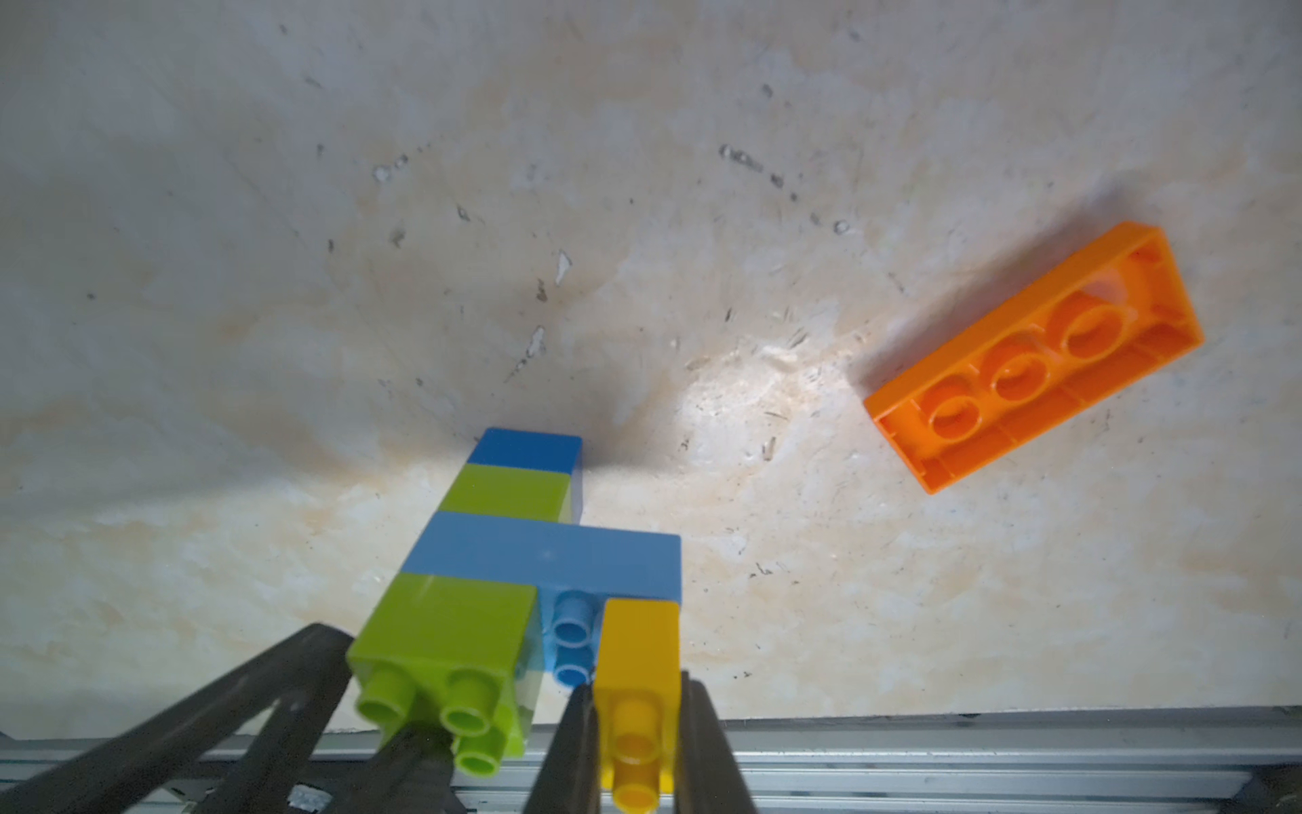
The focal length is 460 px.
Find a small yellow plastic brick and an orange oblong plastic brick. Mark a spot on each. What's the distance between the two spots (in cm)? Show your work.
Small yellow plastic brick: at (639, 682), depth ≈ 7.4 cm
Orange oblong plastic brick: at (1100, 320), depth ≈ 10.8 cm
Offset across the image ≈ 12.6 cm
Depth offset = 10.8 - 7.4 = 3.4 cm
Distance = sqrt(offset across the image^2 + depth offset^2) = sqrt(12.6^2 + 3.4^2) = 13.1 cm
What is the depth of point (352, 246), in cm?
12.4
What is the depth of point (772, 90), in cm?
9.9
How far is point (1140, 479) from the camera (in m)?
0.138
